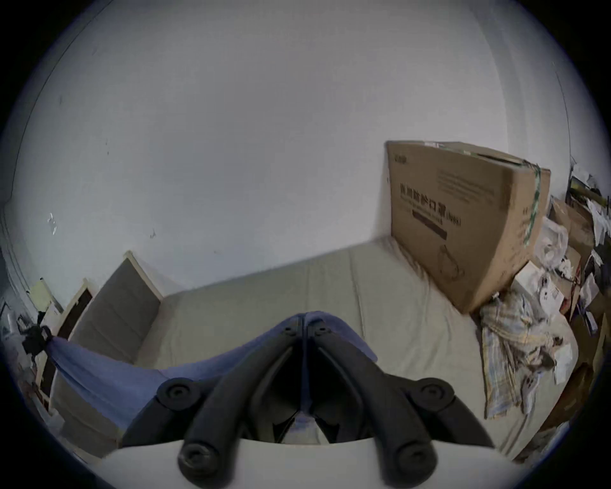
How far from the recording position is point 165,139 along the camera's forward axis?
1.768 feet

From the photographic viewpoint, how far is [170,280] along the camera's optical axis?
0.90 meters

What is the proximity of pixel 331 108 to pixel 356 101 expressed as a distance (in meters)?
0.12

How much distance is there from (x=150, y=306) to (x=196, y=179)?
81.4 cm

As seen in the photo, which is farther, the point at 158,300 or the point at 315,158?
the point at 158,300

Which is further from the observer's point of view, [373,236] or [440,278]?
[373,236]

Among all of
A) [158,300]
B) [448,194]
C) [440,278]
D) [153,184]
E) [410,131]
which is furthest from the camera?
[158,300]

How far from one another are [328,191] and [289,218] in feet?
0.73

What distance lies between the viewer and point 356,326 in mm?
552

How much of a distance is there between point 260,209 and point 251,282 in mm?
365

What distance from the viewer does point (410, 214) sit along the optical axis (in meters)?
0.70

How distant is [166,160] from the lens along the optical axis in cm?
59.0

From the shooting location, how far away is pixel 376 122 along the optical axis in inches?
25.45

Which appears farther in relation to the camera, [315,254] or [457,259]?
[315,254]

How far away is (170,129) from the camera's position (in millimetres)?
525

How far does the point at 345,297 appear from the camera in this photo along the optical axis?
26.34 inches

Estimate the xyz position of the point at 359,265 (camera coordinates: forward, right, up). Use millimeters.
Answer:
(802, 250, -94)

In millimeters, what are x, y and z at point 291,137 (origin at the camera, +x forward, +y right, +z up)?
(650, -58, 436)

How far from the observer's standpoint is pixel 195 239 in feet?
2.64

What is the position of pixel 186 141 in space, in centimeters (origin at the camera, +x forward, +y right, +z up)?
(57.4, -50.1, 43.5)

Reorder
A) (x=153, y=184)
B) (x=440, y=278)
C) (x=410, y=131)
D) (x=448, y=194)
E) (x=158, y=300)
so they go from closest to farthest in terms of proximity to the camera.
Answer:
(x=448, y=194) → (x=440, y=278) → (x=153, y=184) → (x=410, y=131) → (x=158, y=300)

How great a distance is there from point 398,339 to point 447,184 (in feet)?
1.68

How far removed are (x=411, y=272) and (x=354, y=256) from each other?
0.29 meters
